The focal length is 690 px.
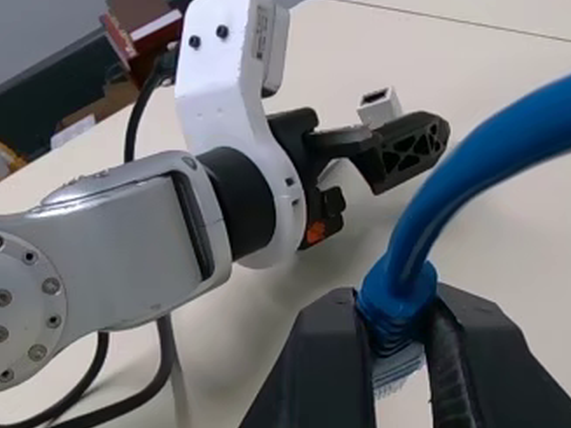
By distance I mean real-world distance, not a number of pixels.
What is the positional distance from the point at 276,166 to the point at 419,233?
207 millimetres

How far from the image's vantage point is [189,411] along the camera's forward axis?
0.974 ft

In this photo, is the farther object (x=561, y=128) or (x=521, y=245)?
(x=521, y=245)

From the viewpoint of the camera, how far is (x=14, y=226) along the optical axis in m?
0.227

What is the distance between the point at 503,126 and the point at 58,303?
200mm

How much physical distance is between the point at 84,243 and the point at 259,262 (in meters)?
0.082

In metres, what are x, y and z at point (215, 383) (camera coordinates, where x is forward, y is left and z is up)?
(0.303, 0.031, -0.075)

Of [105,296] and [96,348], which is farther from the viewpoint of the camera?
[96,348]

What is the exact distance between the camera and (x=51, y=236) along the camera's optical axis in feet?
0.761

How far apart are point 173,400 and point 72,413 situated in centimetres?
5.8

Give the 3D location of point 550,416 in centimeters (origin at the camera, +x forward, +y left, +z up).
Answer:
(6.5, -2.6, -2.0)

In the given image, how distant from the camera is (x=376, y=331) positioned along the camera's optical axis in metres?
0.090

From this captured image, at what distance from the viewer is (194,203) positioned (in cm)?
25.9

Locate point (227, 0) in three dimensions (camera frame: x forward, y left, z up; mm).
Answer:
(291, 23, 88)

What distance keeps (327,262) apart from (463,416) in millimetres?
267

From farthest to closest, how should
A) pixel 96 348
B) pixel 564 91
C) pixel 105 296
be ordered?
pixel 96 348 > pixel 105 296 > pixel 564 91

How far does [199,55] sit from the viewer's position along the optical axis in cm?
29.4

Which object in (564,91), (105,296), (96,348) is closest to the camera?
(564,91)

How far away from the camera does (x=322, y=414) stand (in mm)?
66

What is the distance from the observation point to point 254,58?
0.284m

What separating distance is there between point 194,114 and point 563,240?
0.160 m

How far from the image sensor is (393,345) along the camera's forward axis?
9.1 centimetres

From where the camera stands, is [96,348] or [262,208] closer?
[262,208]
